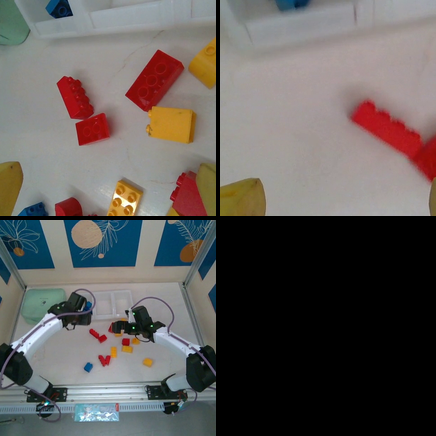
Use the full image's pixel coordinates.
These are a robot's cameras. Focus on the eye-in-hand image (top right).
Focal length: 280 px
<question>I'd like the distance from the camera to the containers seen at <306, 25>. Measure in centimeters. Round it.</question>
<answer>I'd say 23 cm.</answer>
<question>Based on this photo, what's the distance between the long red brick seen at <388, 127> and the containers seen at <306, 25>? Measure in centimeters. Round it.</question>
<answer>Approximately 11 cm.</answer>
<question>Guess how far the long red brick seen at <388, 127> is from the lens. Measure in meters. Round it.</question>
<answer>Around 0.24 m.</answer>
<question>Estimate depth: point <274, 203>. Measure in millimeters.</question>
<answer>Roughly 266 mm.</answer>
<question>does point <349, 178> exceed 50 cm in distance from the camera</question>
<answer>No</answer>
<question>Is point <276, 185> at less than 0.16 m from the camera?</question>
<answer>No</answer>
